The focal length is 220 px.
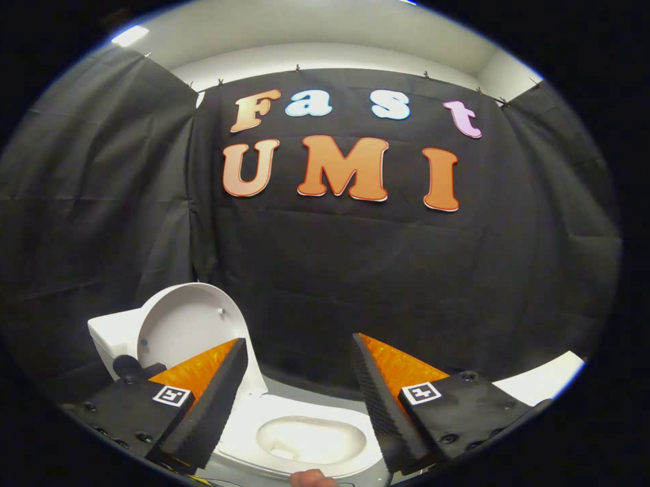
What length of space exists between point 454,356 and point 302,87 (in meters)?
1.929

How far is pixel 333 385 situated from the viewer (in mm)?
982

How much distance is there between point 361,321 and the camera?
94.6cm

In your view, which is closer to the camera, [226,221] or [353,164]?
[353,164]

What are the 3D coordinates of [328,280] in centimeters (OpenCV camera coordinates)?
(1.5, 18.9, 98.2)

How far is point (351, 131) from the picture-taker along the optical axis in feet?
3.184

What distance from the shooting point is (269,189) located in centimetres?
104.8

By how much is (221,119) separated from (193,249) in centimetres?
103.7

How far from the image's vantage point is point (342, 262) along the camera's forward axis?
3.176 feet

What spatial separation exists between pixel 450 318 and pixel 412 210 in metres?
0.595

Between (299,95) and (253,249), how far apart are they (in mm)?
1091

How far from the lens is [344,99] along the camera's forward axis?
98.5 centimetres

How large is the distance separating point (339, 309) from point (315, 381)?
55.6 cm

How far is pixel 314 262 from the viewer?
3.269 feet

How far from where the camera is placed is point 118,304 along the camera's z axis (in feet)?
2.287

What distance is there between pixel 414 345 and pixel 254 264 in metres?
0.918

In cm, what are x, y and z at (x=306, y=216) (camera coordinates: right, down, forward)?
(-8.3, -14.4, 100.4)

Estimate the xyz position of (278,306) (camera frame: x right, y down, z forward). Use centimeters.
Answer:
(-22.6, 36.0, 104.1)

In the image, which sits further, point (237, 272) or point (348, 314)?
point (237, 272)

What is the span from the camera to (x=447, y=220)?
87.9 centimetres

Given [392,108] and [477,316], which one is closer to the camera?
[477,316]
